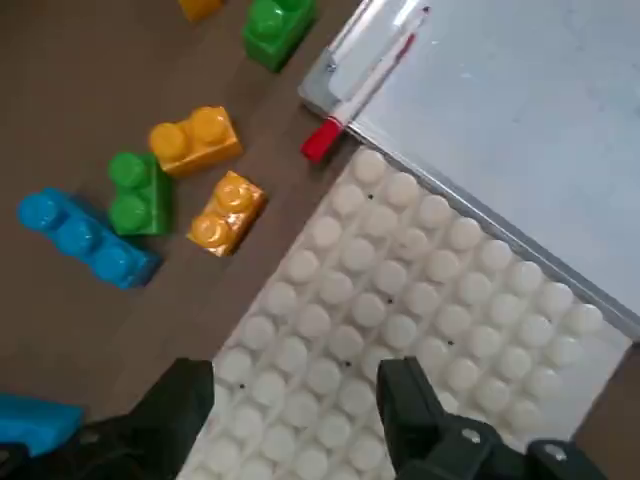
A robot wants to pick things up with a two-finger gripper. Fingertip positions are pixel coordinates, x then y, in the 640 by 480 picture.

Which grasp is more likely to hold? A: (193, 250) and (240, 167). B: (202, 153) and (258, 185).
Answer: A

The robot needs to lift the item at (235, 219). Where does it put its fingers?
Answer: [[203, 198], [257, 233]]

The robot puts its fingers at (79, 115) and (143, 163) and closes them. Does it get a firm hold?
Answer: No

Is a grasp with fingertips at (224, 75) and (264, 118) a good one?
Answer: No

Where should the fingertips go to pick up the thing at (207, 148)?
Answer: [[143, 144], [192, 186]]

